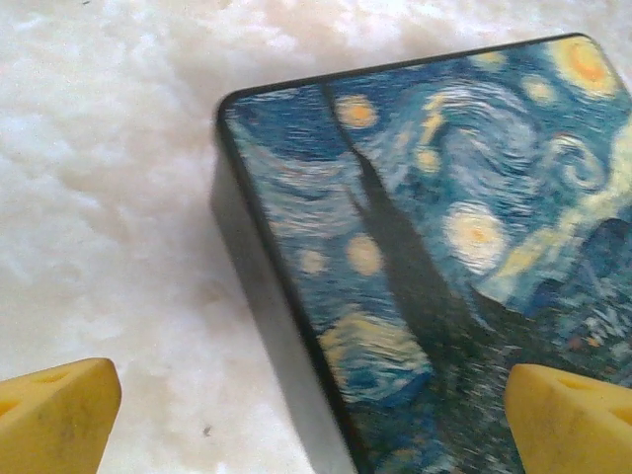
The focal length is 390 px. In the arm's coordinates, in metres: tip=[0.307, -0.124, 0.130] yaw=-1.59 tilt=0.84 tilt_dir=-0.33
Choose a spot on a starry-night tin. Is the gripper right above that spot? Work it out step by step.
Starry-night tin: pixel (425, 216)
Where the gripper would land: (237, 376)
Offset right in the picture: about 0.060 m
Offset up in the picture: about 0.063 m
Picture right, in the arm's axes = (cos(yaw), sin(yaw)) = (cos(-1.59), sin(-1.59)) = (-0.019, -1.000)
Picture up, in the arm's axes = (-sin(yaw), cos(yaw)) = (1.000, -0.019)
Move = offset right * picture right + offset up * picture up = 0.060 * (-0.019, -1.000) + 0.063 * (1.000, -0.019) = (0.062, -0.061) m
Goal = tip + move = (0.307, -0.124) + (0.062, -0.061) = (0.369, -0.185) m
Distance to move = sqrt(0.062^2 + (-0.061)^2) = 0.087 m
Lined up (within 0.02 m)? 0.087 >= 0.02, so no
